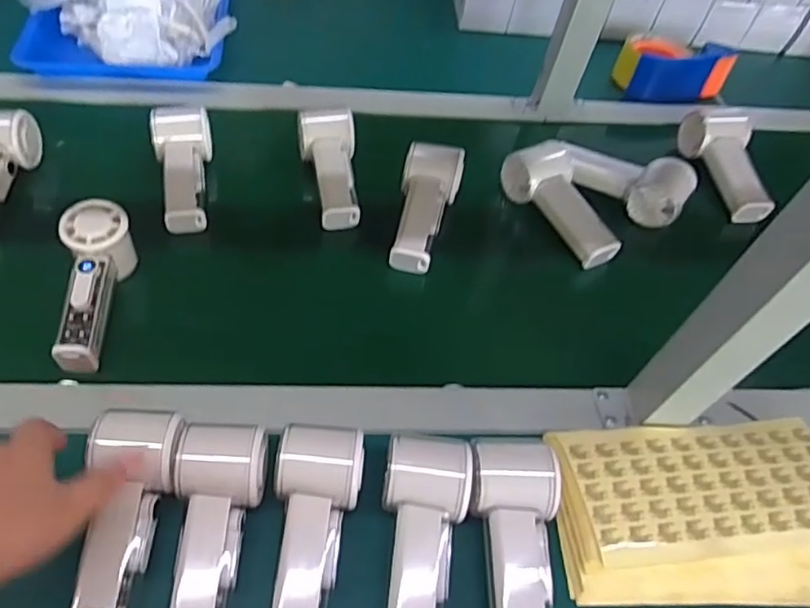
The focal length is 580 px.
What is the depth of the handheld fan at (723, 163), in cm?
67.3
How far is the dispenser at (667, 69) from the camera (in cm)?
79.3
